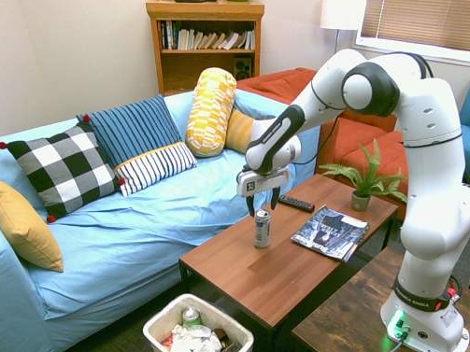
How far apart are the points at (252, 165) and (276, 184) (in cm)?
23.5
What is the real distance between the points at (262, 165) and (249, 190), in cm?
19.4
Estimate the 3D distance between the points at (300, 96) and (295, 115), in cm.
5.1
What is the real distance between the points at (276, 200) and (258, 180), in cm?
13.0
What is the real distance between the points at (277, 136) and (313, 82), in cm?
15.9
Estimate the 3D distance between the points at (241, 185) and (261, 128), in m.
0.19
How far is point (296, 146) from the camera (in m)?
1.09
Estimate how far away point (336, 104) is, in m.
0.88
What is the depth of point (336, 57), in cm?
82.8
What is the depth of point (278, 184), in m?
1.28
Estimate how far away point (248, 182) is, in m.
1.21
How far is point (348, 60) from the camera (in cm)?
81.2
